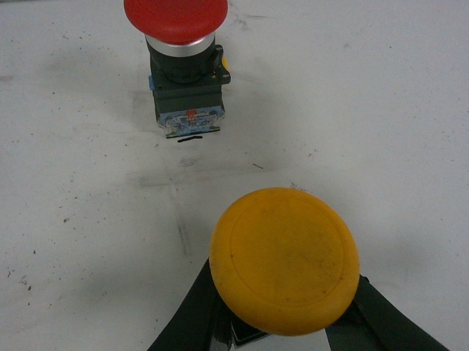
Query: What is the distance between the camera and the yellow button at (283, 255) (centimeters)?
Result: 6.8 cm
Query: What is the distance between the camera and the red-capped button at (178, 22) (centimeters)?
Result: 10.6 cm
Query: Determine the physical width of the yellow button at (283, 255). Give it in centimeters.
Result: 3.6 cm
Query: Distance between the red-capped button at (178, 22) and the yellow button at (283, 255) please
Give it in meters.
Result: 0.091 m
